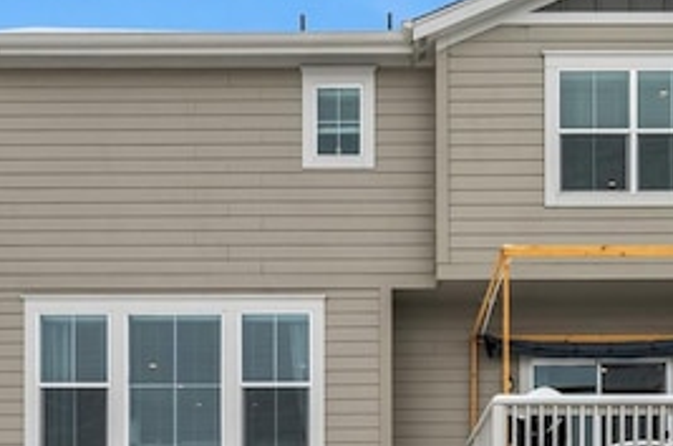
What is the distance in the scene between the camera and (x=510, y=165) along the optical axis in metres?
12.8

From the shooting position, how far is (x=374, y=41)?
13214 mm

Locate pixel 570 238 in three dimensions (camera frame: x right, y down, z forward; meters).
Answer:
(2.42, 0.16, 12.66)

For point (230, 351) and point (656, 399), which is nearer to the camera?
point (656, 399)

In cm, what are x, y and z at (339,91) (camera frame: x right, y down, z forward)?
(3, -142, 1349)

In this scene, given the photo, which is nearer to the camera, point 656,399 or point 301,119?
point 656,399

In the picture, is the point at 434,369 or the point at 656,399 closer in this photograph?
the point at 656,399

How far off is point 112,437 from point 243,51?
4.36 meters

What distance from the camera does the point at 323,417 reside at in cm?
1319

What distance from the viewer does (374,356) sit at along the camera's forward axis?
43.4ft

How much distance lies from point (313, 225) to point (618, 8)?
3966 mm

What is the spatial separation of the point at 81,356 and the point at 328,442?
2824mm

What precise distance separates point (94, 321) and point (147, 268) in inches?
31.8

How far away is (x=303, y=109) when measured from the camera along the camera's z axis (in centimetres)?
1348

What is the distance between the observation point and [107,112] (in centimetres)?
1359

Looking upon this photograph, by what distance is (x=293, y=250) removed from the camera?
1335cm

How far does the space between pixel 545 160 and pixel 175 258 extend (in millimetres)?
4097

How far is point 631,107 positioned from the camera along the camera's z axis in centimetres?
1282

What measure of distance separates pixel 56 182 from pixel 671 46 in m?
6.73

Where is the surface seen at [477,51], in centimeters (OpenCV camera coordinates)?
(148, -179, 1292)

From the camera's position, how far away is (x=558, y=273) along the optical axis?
40.5 feet
